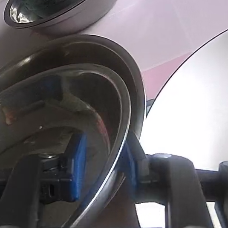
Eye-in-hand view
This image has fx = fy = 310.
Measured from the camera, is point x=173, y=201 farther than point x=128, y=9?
No.

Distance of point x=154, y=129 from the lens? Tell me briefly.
Point x=154, y=129 sits about 18.5 cm away.

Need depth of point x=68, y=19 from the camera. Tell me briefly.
Approximately 30.6 cm.

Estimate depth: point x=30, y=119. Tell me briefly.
About 21.5 cm.

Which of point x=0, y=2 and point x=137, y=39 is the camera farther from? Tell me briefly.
Probably point x=0, y=2.

